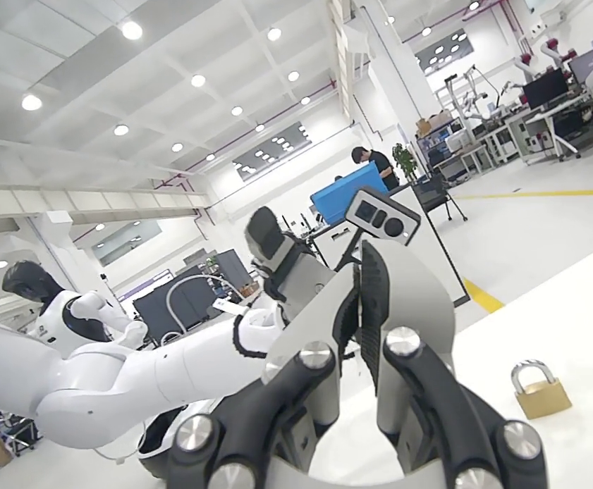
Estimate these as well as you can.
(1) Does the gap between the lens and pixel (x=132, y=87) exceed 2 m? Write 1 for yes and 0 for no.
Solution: 1
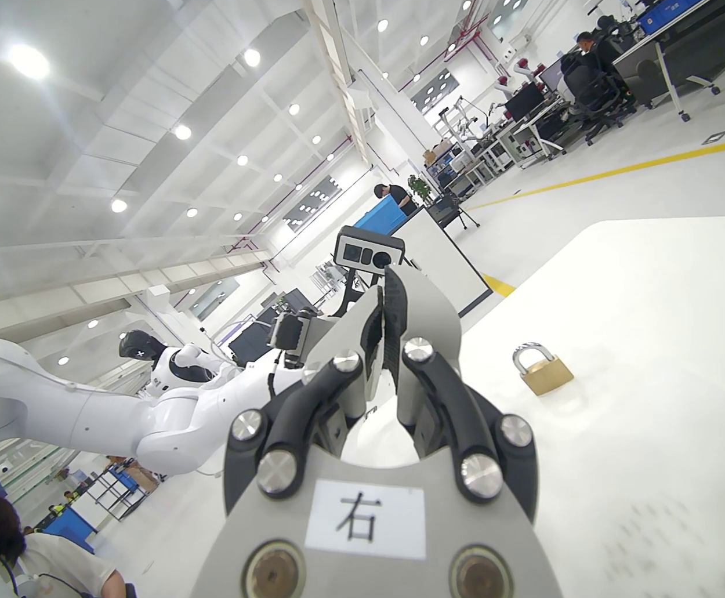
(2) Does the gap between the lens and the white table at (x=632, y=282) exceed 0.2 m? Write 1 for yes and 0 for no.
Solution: 1
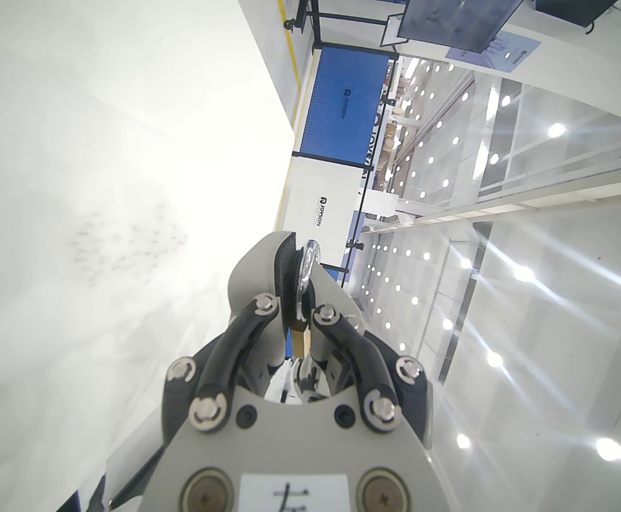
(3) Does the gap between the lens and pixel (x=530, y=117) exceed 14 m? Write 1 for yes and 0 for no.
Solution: 0
